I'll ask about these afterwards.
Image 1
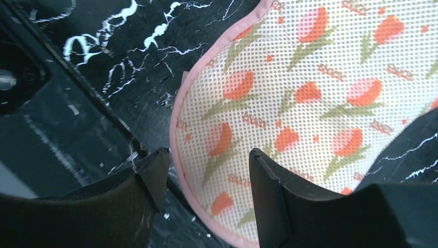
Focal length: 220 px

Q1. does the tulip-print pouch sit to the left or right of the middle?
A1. right

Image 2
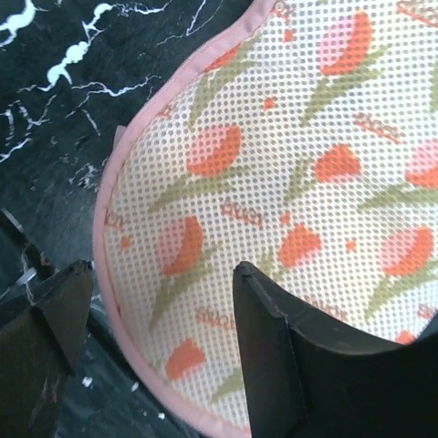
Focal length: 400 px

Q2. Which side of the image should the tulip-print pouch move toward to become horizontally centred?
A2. left

